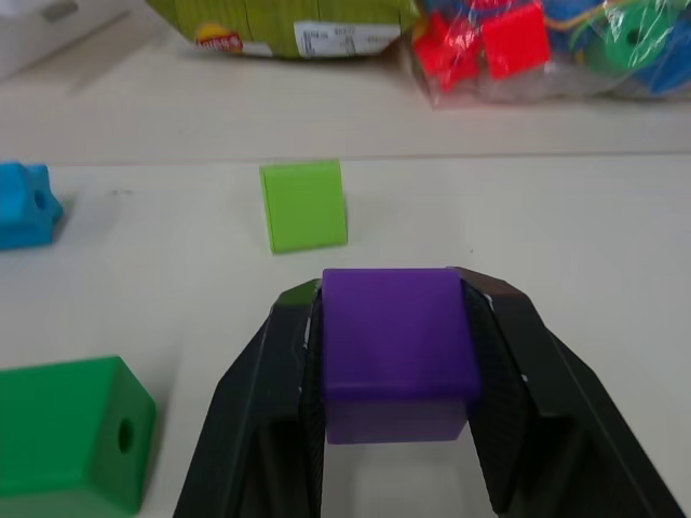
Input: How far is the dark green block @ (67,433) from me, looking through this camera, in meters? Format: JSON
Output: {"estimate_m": 0.082}
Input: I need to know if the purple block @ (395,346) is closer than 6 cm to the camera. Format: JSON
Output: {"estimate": false}
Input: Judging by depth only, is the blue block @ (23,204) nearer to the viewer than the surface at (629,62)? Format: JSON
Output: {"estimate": true}
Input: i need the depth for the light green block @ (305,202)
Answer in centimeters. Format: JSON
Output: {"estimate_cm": 15.6}
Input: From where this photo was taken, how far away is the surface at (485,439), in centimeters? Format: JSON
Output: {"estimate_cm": 7.2}
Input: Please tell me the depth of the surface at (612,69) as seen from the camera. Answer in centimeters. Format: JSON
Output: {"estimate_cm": 25.1}
